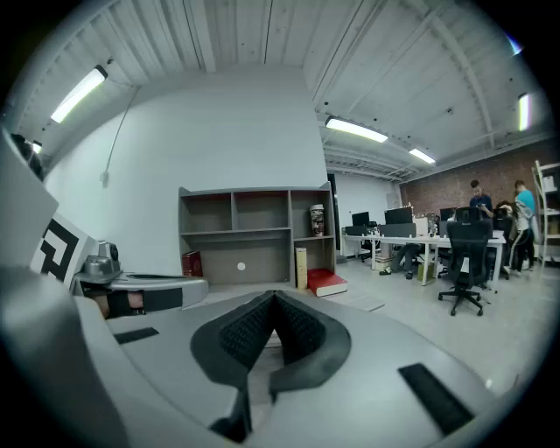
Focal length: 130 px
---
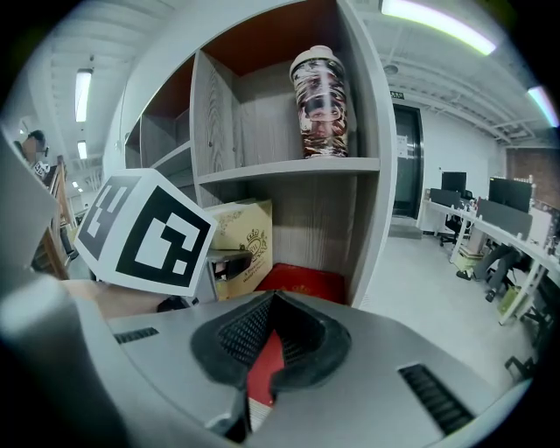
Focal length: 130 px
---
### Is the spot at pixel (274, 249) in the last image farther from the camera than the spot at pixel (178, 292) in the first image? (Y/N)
Y

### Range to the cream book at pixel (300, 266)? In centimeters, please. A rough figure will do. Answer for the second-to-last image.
66 centimetres

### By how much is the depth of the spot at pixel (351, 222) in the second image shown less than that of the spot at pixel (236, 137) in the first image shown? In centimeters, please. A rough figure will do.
57 centimetres

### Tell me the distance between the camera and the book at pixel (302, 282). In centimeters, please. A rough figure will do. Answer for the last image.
27 centimetres

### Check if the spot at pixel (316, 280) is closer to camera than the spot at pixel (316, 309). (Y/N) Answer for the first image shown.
N

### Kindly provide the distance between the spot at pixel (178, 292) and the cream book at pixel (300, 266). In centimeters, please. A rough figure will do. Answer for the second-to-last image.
62 centimetres

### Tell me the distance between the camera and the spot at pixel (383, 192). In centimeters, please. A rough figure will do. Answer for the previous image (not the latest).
358 centimetres

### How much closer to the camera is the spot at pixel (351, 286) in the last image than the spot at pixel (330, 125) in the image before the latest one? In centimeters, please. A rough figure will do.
132 centimetres

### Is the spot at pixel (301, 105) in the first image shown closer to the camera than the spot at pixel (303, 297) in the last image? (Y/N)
N

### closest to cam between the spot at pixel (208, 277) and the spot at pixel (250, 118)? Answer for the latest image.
The spot at pixel (208, 277)

